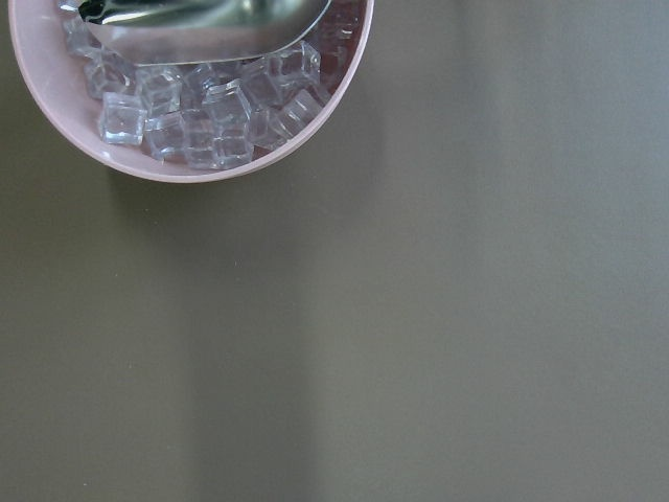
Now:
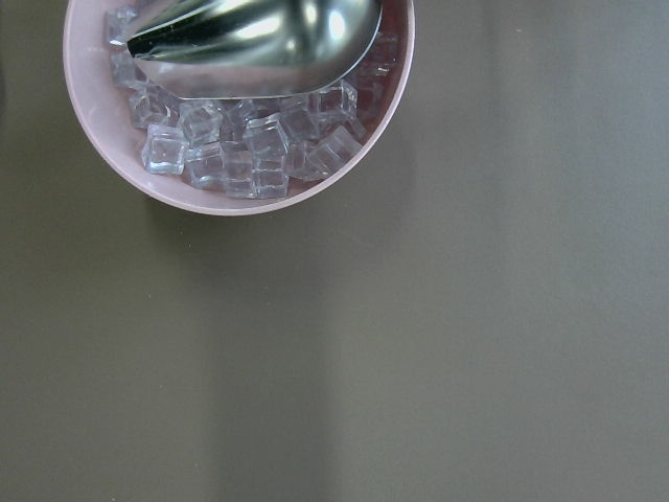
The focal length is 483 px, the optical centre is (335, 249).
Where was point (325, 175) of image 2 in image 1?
[289, 141]
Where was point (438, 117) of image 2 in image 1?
[406, 84]
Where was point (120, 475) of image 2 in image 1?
[92, 459]
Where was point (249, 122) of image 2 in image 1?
[209, 89]
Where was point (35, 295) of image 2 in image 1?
out of view
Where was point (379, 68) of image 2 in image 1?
[343, 30]
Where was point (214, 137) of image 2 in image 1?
[175, 106]
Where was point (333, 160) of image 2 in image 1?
[298, 126]
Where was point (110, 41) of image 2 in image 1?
[61, 6]
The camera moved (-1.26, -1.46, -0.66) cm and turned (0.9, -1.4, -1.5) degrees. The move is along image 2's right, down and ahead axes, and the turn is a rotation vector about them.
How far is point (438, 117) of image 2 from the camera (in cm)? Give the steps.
Same point in image 1: (406, 84)
Lens distortion: small
With the camera's turn undone = (406, 84) rotated by (-0.9, 1.4, 1.5) degrees = (422, 94)
Shift in y = 94 - 117 = -23 px
Pixels from centre = 94 - 249 = -155 px
Depth = (focal length · move down - pixels from centre · move ahead) / shift = (483 · (-1.46) - (-155) · (-0.66)) / (-23) = (-705.18 - 102.3) / (-23) = -807.48 / (-23) = 35.1 cm
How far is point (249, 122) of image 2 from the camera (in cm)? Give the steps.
Same point in image 1: (209, 89)
Lens distortion: small
With the camera's turn undone = (209, 89) rotated by (-0.9, 1.4, 1.5) degrees = (226, 95)
Shift in y = 95 - 122 = -27 px
Pixels from centre = 95 - 249 = -154 px
Depth = (focal length · move down - pixels from centre · move ahead) / shift = (483 · (-1.46) - (-154) · (-0.66)) / (-27) = (-705.18 - 101.64) / (-27) = -806.82 / (-27) = 29.9 cm
